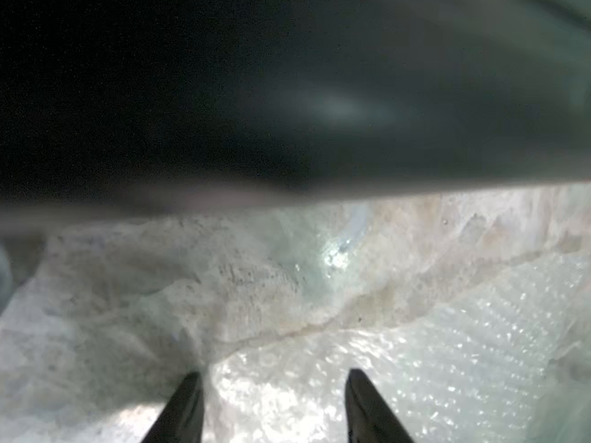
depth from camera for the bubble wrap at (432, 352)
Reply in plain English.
The depth is 6.9 inches.
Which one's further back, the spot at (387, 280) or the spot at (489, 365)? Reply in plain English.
The spot at (489, 365), by depth.
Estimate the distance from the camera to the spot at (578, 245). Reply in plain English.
Looks like 9.5 inches.
